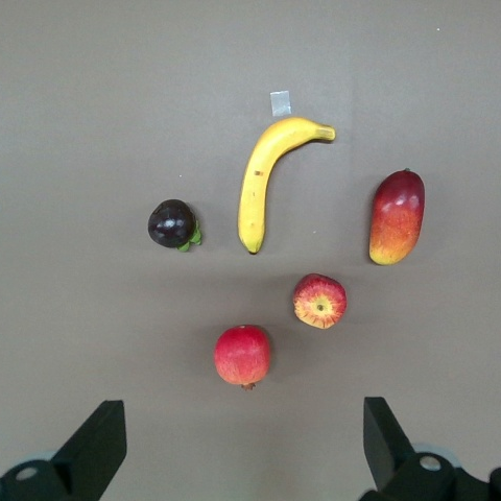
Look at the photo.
Since the mango won't move, the banana must go to the right in the image to meet it.
If the mangosteen were picked up and set down at the banana, it would have traveled across the image to the right.
direction to move the pomegranate to reach the mango, left or right: right
The mango is the target; the vertical direction the pomegranate needs to travel in the image is up.
The vertical direction in the picture that takes the pomegranate to the banana is up.
